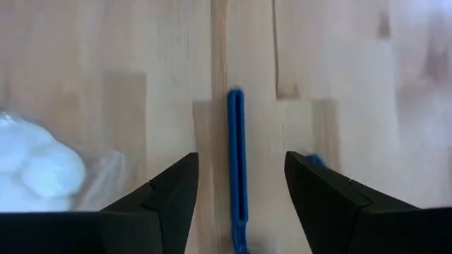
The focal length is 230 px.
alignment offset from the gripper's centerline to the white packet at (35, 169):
Left by 11 centimeters, down by 1 centimeter.
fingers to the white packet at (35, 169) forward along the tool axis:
1 centimeter.
